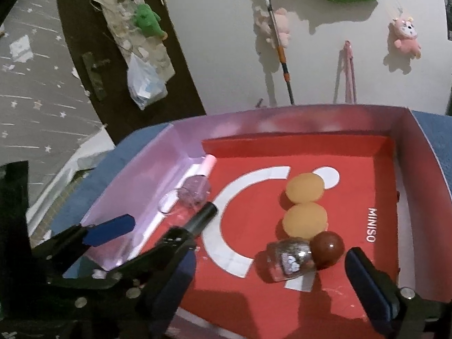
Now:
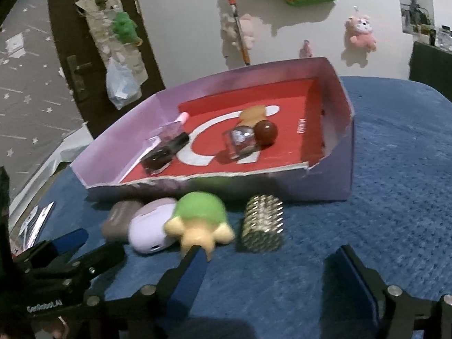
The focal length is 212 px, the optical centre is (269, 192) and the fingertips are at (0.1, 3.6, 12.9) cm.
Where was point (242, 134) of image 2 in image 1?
[296, 260]
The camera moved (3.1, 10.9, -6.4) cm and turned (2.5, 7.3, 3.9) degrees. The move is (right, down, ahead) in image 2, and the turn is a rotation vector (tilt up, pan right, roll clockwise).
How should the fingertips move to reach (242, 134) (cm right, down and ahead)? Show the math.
In image 1: (296, 260)
Lens distortion: small
Corrected for the turn = (296, 260) rotated by (-2.5, -7.3, -3.9) degrees = (274, 269)
Parallax in y = 269 - 134 = 135 px
Pixels from centre = 269 - 192 = 77 px
Depth = (focal length * move down - pixels from centre * move ahead) / parallax = (212 * 10.9 - 77 * (-6.4)) / 135 = (2310.8 - (-492.8)) / 135 = 2803.6 / 135 = 20.8 cm
Right of the camera: about -2.7 cm
Down from the camera: about -5.9 cm
Offset = (right, down, depth) - fingertips = (-2.7, -5.9, 20.8) - (0.1, 3.6, 12.9) = (-2.8, -9.5, 7.9) cm
Between the fingers? no
